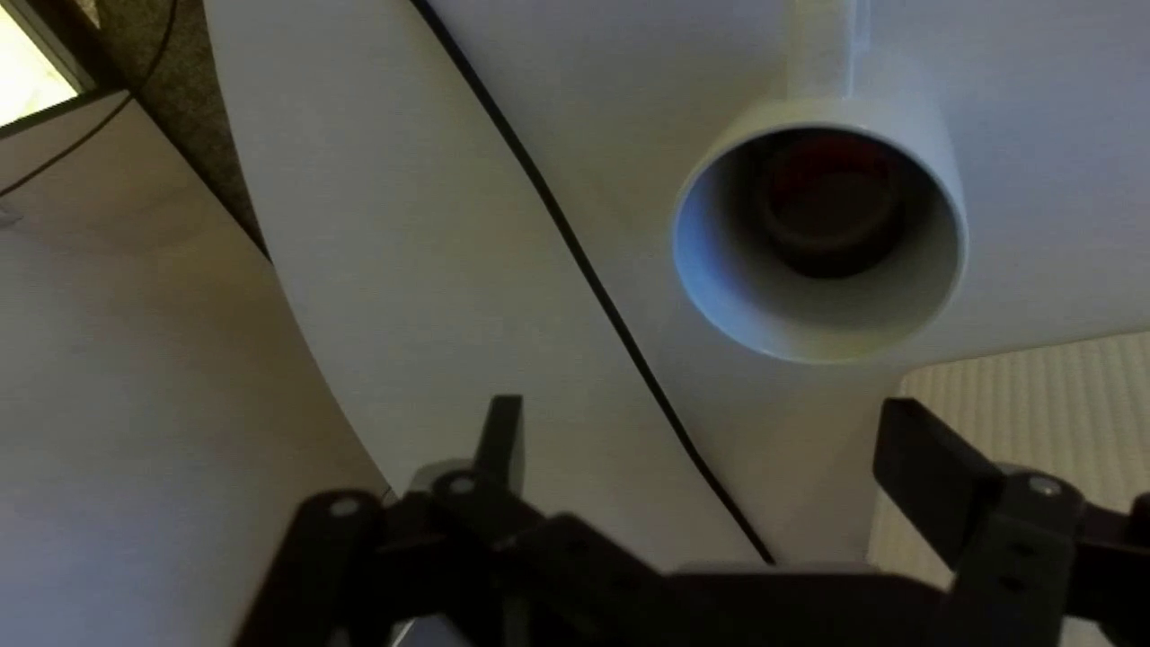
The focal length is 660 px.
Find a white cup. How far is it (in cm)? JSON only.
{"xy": [809, 320], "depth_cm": 22.4}
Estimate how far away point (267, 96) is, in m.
0.395
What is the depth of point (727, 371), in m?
0.379
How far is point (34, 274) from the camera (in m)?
1.277
